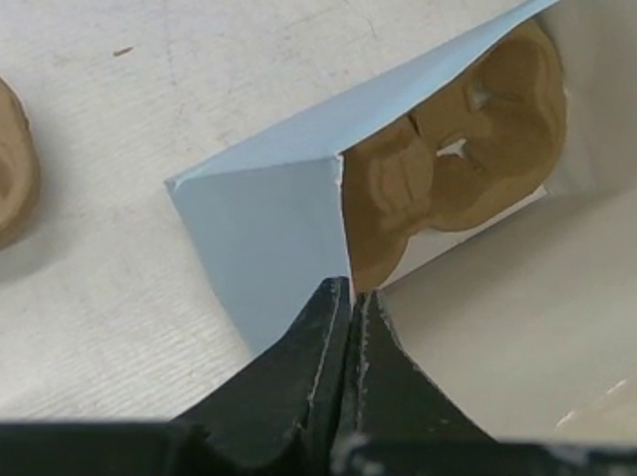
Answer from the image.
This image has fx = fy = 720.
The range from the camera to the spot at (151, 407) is 0.39 m.
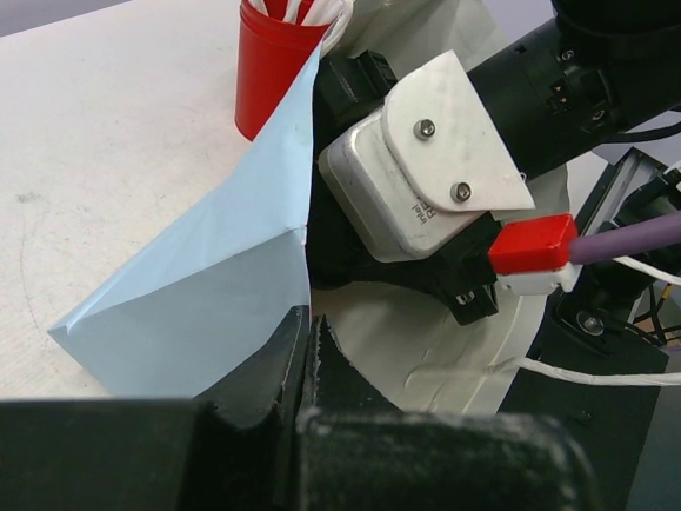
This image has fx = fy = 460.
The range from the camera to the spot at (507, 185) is 0.13 m.
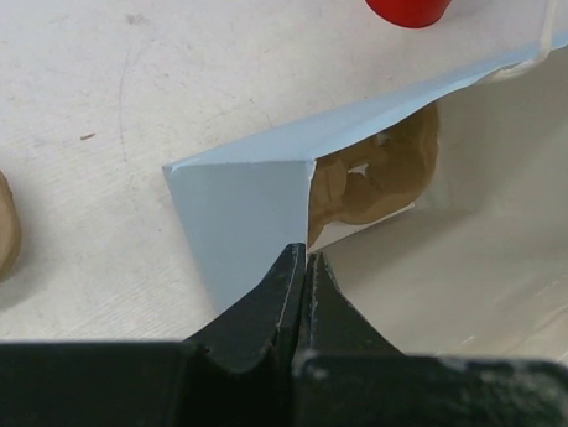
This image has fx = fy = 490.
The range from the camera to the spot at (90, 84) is 0.44 m.
